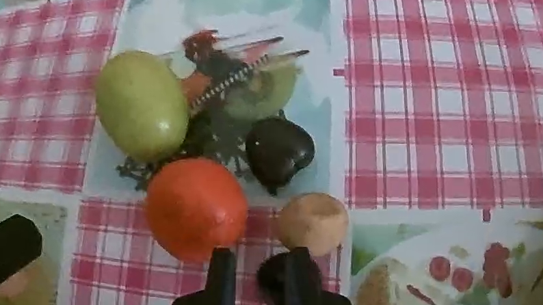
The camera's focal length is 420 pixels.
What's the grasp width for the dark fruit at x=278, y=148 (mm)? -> ~26mm.
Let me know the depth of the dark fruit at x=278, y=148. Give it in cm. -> ~15.9cm.
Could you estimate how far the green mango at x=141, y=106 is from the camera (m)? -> ~0.160m.
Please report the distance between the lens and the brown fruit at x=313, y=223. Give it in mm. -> ~145mm.
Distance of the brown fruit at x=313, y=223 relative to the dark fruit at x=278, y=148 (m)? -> ~0.032m.
